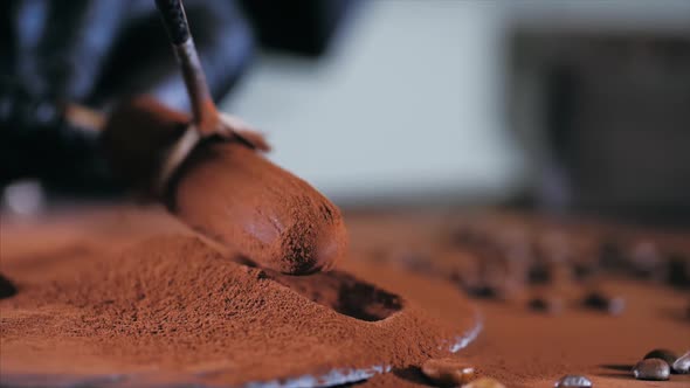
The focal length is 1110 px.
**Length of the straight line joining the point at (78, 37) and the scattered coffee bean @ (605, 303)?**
18.1 centimetres

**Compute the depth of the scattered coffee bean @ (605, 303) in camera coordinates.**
29.2 centimetres

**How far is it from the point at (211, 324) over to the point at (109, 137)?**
8.8 centimetres

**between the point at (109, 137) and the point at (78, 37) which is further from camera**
The point at (78, 37)

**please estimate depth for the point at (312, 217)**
21.7 centimetres

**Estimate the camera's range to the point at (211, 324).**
21.3 centimetres

